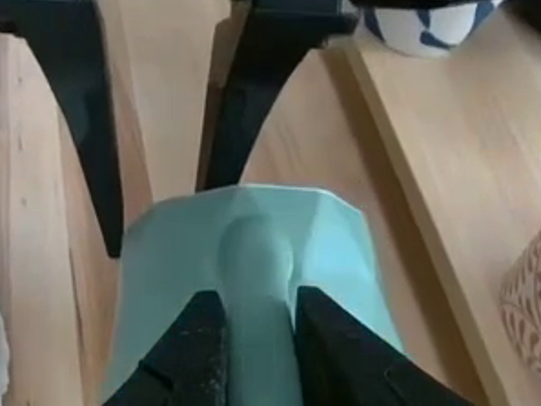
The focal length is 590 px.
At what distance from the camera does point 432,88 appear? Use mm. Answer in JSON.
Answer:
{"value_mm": 331}
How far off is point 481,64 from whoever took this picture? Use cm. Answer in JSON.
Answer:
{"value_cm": 35.1}
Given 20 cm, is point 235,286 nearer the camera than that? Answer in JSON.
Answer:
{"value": true}
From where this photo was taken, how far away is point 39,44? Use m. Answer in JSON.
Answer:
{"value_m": 0.140}
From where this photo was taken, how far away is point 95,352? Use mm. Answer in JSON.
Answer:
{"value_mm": 252}
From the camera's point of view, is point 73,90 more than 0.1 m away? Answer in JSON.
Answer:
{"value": true}
